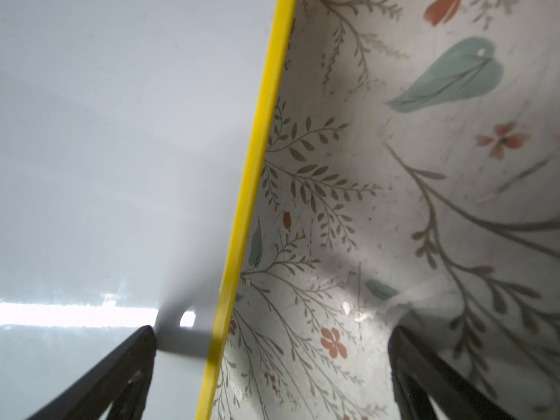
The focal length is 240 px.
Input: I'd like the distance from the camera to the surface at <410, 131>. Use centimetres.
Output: 9.2 cm, roughly.
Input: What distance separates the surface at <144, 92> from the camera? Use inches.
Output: About 3.1 in.
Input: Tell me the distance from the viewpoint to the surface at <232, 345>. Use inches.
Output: Looks like 6.8 in.
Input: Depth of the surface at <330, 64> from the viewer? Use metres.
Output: The depth is 0.114 m.
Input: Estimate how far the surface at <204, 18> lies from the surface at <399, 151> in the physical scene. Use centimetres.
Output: About 8.4 cm apart.
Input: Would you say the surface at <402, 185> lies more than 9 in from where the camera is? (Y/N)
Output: N
